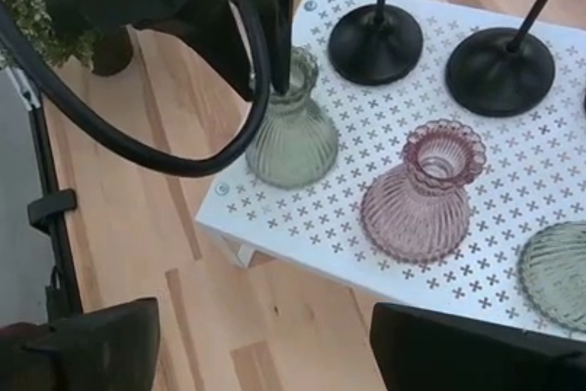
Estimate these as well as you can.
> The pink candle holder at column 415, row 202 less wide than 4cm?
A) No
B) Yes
A) No
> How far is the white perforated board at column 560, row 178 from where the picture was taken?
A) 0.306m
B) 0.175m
A) 0.306m
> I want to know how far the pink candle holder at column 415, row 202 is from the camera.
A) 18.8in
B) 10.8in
B) 10.8in
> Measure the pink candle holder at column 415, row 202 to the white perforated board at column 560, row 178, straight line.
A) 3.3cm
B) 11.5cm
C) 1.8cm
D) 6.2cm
B) 11.5cm
